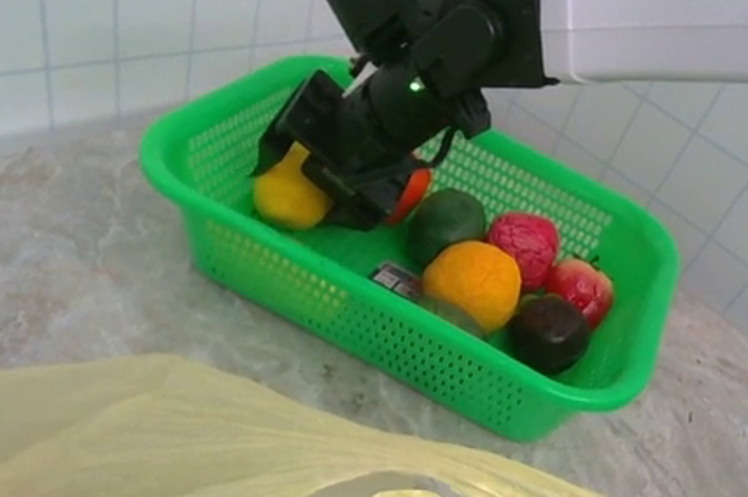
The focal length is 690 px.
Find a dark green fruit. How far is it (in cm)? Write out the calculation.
Location: (550, 333)
Edge pixels: (518, 313), (580, 356)
Size in the image = √((580 - 518)² + (356 - 313)²) = 75 px
True size ≈ 5.8 cm
Distance from the camera = focal length × true size / size in the image = 690 × 5.8 / 75 = 53.4 cm
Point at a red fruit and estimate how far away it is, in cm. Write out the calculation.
Location: (526, 237)
Edge pixels: (507, 213), (548, 269)
Size in the image = √((548 - 507)² + (269 - 213)²) = 69 px
True size ≈ 6.0 cm
Distance from the camera = focal length × true size / size in the image = 690 × 6.0 / 69 = 60.0 cm
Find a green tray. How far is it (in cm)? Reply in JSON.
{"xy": [309, 277], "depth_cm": 45.5}
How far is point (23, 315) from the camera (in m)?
0.442
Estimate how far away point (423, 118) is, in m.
0.420
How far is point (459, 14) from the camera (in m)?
0.360
